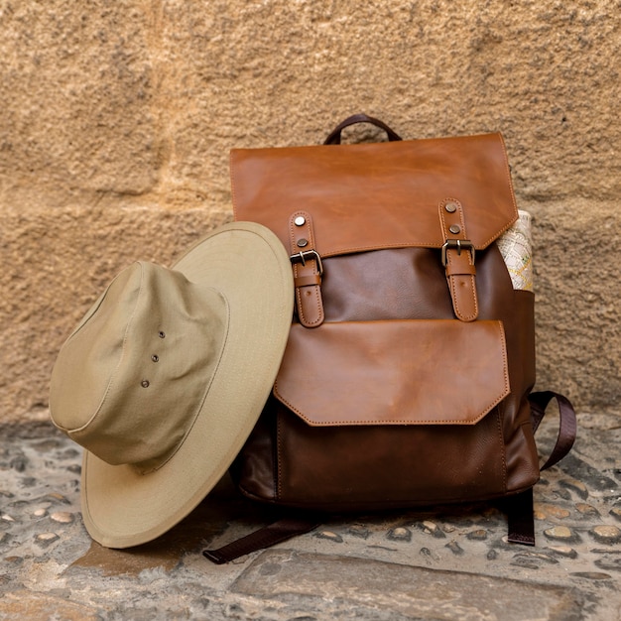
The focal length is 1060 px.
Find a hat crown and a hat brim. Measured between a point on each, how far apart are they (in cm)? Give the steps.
Hat crown: at (139, 367), depth ≈ 103.9 cm
Hat brim: at (224, 401), depth ≈ 106.5 cm
Offset in the image plane ≈ 8.9 cm
Depth offset = 106.5 - 103.9 = 2.6 cm
Straight-line distance = √(offset in the image plane² + depth offset²) = √(8.9² + 2.6²) = 9.3 cm
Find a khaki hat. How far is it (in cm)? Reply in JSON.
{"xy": [172, 380], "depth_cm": 105.7}
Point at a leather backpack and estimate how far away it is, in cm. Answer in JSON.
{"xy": [396, 333], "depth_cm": 109.8}
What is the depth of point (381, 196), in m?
1.17
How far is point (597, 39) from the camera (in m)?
1.28
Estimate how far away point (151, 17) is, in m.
1.33
